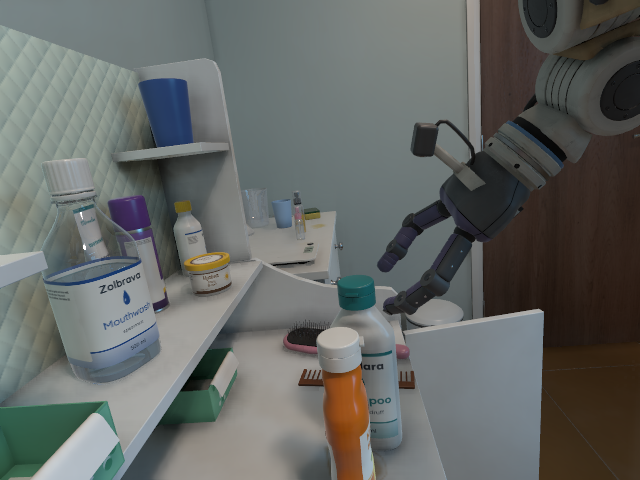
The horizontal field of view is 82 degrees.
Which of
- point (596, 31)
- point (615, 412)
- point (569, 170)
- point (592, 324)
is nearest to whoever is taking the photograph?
point (596, 31)

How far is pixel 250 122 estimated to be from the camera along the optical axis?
1.70 metres

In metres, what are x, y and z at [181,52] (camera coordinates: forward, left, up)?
(1.301, 0.488, 0.660)

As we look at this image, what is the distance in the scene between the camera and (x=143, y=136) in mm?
651

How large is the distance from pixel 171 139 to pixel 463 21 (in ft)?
4.86

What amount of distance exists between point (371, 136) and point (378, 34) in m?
0.42

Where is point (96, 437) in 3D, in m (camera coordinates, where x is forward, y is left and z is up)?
(0.230, 0.139, -0.123)

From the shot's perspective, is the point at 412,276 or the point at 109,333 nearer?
the point at 109,333

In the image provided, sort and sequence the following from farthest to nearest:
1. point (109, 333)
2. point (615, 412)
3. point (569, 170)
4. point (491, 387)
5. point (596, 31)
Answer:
point (569, 170)
point (615, 412)
point (491, 387)
point (109, 333)
point (596, 31)

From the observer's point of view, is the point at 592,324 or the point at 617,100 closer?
the point at 617,100

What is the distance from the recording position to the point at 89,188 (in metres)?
0.35

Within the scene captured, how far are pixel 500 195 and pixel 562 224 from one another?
174.5 centimetres

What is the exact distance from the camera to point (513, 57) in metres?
1.57

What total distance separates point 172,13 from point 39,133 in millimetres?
1068

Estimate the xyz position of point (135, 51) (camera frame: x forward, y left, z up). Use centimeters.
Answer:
(100.3, 50.1, 51.2)

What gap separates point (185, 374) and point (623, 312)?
2.18 metres

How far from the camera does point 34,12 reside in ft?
2.21

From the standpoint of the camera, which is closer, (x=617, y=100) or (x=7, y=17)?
(x=617, y=100)

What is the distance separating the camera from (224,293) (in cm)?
57.1

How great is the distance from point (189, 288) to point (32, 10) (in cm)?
58.6

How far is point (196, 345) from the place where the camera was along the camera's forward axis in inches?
16.49

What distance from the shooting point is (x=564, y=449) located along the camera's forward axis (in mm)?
1302

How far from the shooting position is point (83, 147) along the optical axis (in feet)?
1.64
